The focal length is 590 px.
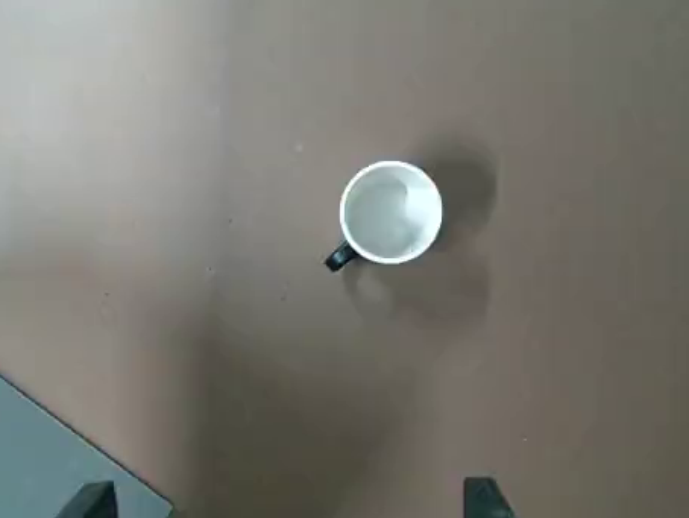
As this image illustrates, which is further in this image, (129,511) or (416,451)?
(416,451)

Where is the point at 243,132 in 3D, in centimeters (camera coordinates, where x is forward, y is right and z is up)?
(62.6, -10.7, 13.3)

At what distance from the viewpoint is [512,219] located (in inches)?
24.94

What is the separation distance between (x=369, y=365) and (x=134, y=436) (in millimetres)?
266

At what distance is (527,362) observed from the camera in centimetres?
63.4

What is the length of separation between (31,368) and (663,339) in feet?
2.245

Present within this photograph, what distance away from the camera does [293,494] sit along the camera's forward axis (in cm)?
62.7

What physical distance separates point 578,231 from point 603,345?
0.412ft

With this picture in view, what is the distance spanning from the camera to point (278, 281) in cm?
62.7

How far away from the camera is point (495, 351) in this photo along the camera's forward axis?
0.633 meters

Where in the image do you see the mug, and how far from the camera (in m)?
[390, 213], 0.623 m

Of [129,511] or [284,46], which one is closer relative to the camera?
[129,511]

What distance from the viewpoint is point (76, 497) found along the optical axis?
0.131m

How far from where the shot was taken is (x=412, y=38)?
2.067ft

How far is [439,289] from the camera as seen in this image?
632mm

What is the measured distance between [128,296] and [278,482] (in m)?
0.257

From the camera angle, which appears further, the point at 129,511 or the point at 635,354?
the point at 635,354

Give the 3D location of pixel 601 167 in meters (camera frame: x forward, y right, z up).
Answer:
(0.635, 0.274, 0.097)
